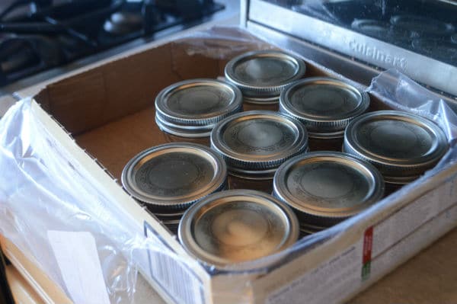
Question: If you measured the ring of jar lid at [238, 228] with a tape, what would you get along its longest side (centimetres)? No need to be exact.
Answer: About 7 cm

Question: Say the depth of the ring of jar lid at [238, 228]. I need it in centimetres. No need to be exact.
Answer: About 52 cm

